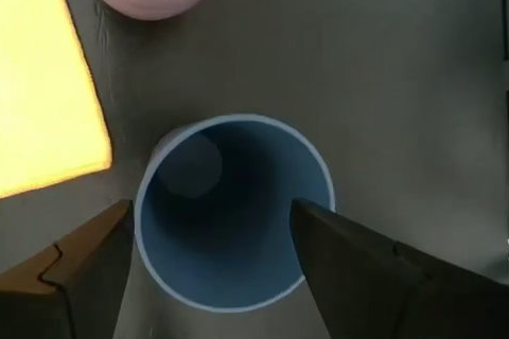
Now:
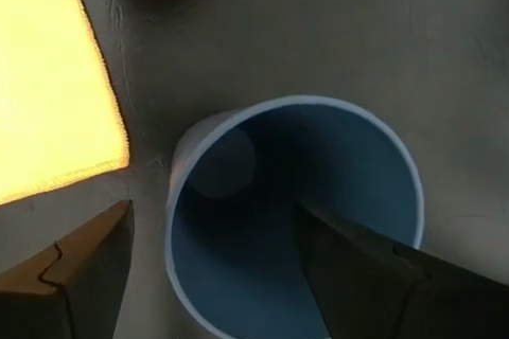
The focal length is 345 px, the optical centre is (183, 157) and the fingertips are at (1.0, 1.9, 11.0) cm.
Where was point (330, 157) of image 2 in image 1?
[275, 166]
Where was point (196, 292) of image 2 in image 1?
[168, 273]
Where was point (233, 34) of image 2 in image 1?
[204, 57]
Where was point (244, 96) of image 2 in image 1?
[211, 109]
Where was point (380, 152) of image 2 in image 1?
[308, 166]
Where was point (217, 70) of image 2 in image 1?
[189, 87]
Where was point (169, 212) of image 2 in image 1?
[138, 206]
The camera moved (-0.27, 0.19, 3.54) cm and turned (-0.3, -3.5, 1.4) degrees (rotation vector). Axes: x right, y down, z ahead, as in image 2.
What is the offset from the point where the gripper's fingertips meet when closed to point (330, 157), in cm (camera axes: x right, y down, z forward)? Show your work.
In image 1: (275, 166)
Lens distortion: small
Corrected for the turn = (275, 166) rotated by (0.3, 3.5, -1.4) degrees = (298, 162)
Shift in x = 298 - 330 = -32 px
Pixels from centre = 298 - 183 = 115 px
Depth = (focal length * move right - pixels from centre * move ahead) / shift = (345 * (-0.27) - 115 * 3.54) / (-32) = (-93.15 - 407.1) / (-32) = -500.25 / (-32) = 15.6 cm
Right of the camera = (x - centre x) * depth / focal length = (330 - 183) * 15.6 / 345 = 6.6 cm
Down from the camera = (y - centre y) * depth / focal length = (157 - 157) * 15.6 / 345 = 0.0 cm
From the fingertips = (right, down, depth) - fingertips = (6.6, 0.0, 15.6) - (1.0, 1.9, 11.0) = (5.6, -1.9, 4.6) cm
Between the fingers? no
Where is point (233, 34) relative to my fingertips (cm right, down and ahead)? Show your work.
In image 1: (204, 57)
Lens distortion: small
Corrected for the turn = (204, 57) rotated by (0.3, 3.5, -1.4) degrees = (223, 54)
Shift in y = 54 - 34 = 20 px
Pixels from centre = 54 - 157 = -103 px
Depth = (focal length * move down - pixels from centre * move ahead) / shift = (345 * 0.19 - (-103) * 3.54) / 20 = (65.55 - (-364.62)) / 20 = 430.17 / 20 = 21.5 cm
Right of the camera = (x - centre x) * depth / focal length = (233 - 183) * 21.5 / 345 = 3.1 cm
Down from the camera = (y - centre y) * depth / focal length = (34 - 157) * 21.5 / 345 = -7.7 cm
From the fingertips = (right, down, depth) - fingertips = (3.1, -7.7, 21.5) - (1.0, 1.9, 11.0) = (2.1, -9.6, 10.5) cm
Between the fingers? no
